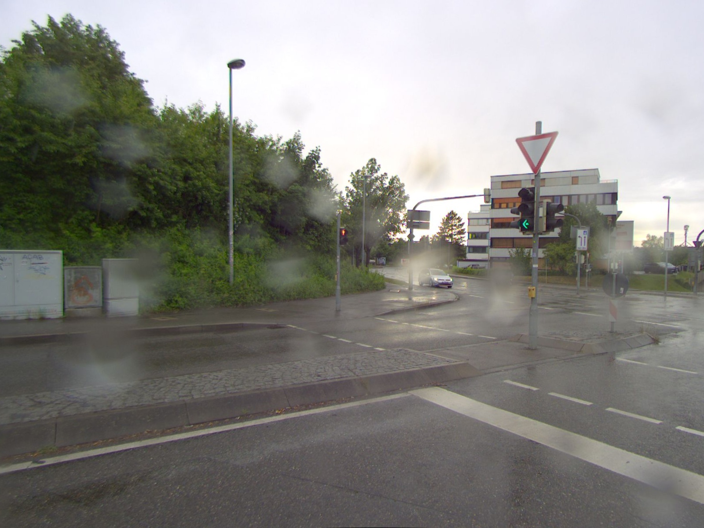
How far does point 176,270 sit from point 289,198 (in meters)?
8.73

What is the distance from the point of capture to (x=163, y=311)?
12.8 metres

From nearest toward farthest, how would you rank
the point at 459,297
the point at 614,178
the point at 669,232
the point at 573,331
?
the point at 573,331 → the point at 459,297 → the point at 669,232 → the point at 614,178

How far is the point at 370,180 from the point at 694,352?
141ft

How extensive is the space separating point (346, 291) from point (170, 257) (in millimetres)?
8679

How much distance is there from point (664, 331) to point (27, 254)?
15.7 m

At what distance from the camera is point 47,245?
505 inches

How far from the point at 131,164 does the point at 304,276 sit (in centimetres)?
802

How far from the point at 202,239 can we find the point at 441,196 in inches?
708

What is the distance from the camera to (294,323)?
447 inches

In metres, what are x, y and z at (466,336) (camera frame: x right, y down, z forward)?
(2.52, 1.54, 9.37)

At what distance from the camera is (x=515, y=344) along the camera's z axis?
328 inches

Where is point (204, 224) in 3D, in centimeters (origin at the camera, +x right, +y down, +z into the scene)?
(-622, -162, 1878)

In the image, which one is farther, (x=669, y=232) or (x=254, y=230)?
(x=669, y=232)

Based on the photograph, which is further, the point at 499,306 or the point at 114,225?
the point at 499,306

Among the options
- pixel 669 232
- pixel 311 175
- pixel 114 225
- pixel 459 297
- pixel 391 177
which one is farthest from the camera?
pixel 391 177

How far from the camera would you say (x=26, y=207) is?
13.2 meters

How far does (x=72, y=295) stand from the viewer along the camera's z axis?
35.9 feet

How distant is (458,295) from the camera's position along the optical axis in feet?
73.8

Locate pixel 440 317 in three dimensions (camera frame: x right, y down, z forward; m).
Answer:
(2.79, 1.60, 13.45)

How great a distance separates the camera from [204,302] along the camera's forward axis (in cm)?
1408

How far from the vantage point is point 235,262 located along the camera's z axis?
1608cm
